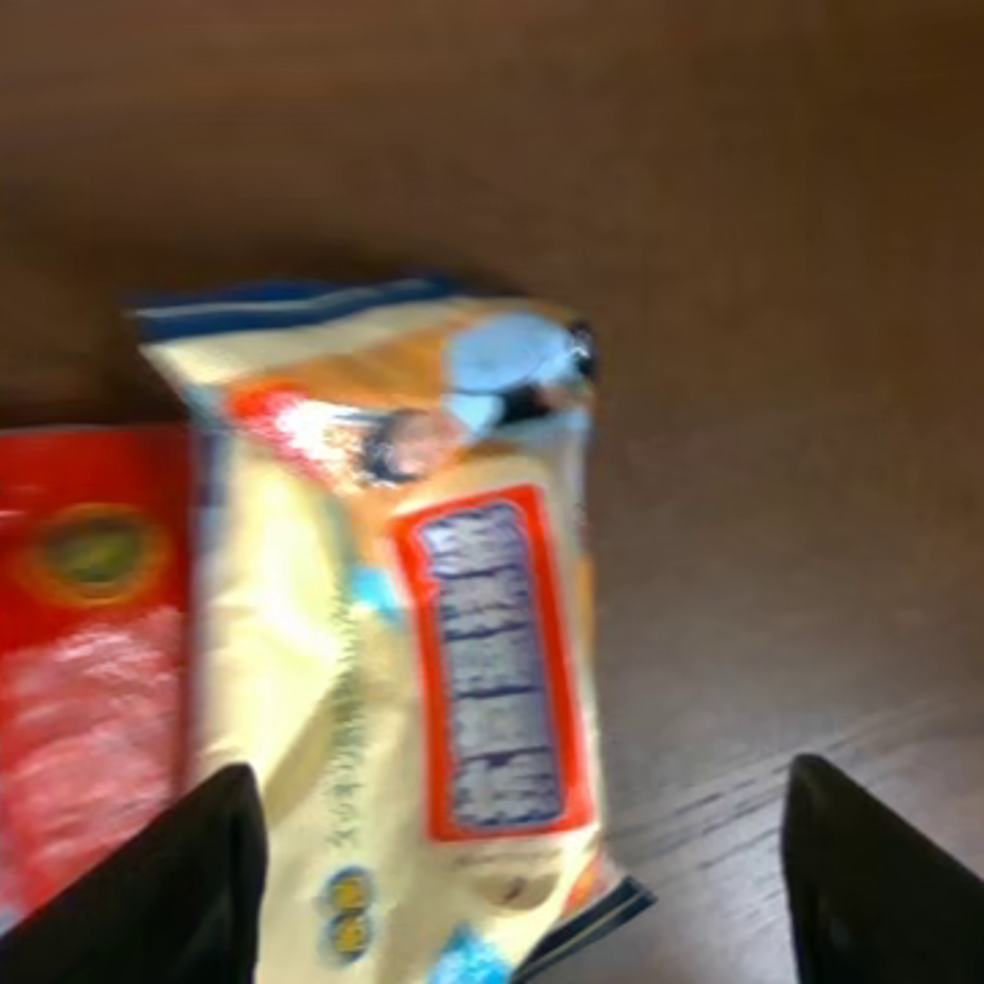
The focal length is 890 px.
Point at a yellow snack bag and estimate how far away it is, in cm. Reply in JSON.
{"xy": [392, 397], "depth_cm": 20.8}
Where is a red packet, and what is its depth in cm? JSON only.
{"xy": [69, 496], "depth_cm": 21.4}
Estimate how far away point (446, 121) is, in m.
0.283
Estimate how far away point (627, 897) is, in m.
0.285
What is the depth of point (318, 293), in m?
0.216
